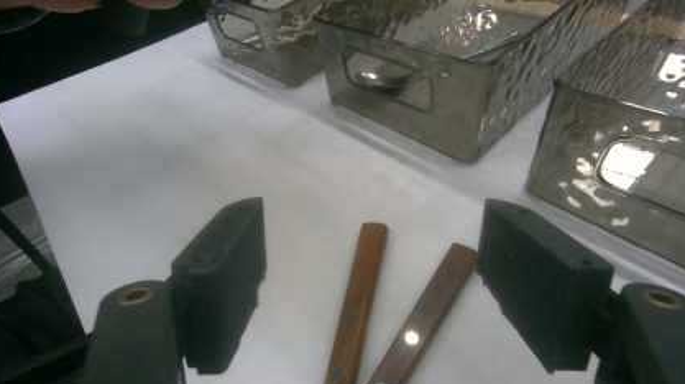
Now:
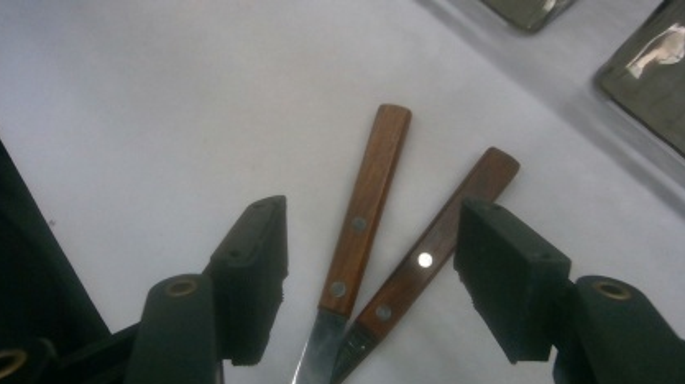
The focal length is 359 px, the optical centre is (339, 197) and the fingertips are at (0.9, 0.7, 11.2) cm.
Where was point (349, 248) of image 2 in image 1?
[345, 335]
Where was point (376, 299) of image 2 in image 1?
[374, 377]
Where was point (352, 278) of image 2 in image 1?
[350, 360]
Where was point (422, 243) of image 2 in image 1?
[408, 325]
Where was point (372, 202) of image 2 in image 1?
[362, 296]
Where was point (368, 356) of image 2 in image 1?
out of view
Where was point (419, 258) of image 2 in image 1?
[406, 337]
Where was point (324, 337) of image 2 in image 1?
out of view
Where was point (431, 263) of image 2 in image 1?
[417, 340]
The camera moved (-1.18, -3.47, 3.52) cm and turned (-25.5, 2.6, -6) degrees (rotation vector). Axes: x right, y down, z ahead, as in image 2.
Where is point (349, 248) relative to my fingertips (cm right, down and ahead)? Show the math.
Same point in image 1: (345, 335)
Lens distortion: small
Without the rotation = (345, 335) rotated by (25.5, -2.6, 6) degrees = (323, 168)
Parallax in y = 168 - 248 = -80 px
Pixels from centre = 168 - 197 = -29 px
Depth = (focal length * move down - pixels from centre * move ahead) / parallax = (359 * (-3.47) - (-29) * 3.52) / (-80) = (-1245.73 - (-102.08)) / (-80) = -1143.65 / (-80) = 14.3 cm
Right of the camera = (x - centre x) * depth / focal length = (349 - 339) * 14.3 / 359 = 0.4 cm
Down from the camera = (y - centre y) * depth / focal length = (248 - 197) * 14.3 / 359 = 2.0 cm
Offset = (right, down, depth) - fingertips = (0.4, 2.0, 14.3) - (0.9, 0.7, 11.2) = (-0.5, 1.3, 3.1) cm
Between the fingers? no
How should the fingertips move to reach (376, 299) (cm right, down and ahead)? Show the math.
Same point in image 1: (374, 377)
Lens distortion: small
Without the rotation = (374, 377) rotated by (25.5, -2.6, 6) degrees = (345, 206)
Parallax in y = 206 - 299 = -93 px
Pixels from centre = 206 - 197 = 9 px
Depth = (focal length * move down - pixels from centre * move ahead) / parallax = (359 * (-3.47) - 9 * 3.52) / (-93) = (-1245.73 - 31.68) / (-93) = -1277.41 / (-93) = 13.7 cm
Right of the camera = (x - centre x) * depth / focal length = (376 - 339) * 13.7 / 359 = 1.4 cm
Down from the camera = (y - centre y) * depth / focal length = (299 - 197) * 13.7 / 359 = 3.9 cm
Offset = (right, down, depth) - fingertips = (1.4, 3.9, 13.7) - (0.9, 0.7, 11.2) = (0.5, 3.2, 2.5) cm
Between the fingers? no
